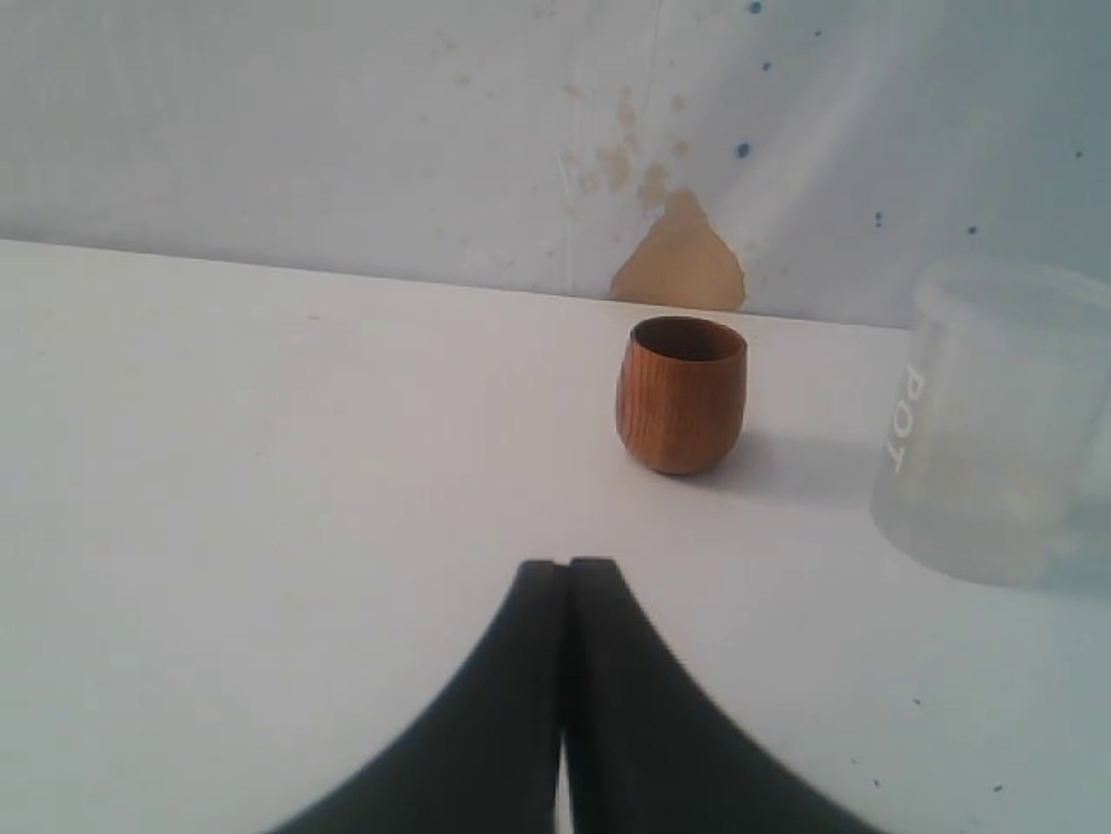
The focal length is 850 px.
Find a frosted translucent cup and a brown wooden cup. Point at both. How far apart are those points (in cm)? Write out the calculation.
Frosted translucent cup: at (1004, 381), depth ≈ 38.3 cm
Brown wooden cup: at (684, 369), depth ≈ 46.0 cm
Gap across the image ≈ 12.9 cm
Depth gap = 46.0 − 38.3 = 7.7 cm
Straight-line distance = √(gap across the image² + depth gap²) = √(12.9² + 7.7²) = 15.0 cm
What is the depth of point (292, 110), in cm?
65.1
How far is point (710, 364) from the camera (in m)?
0.46
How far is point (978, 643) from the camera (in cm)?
38.8
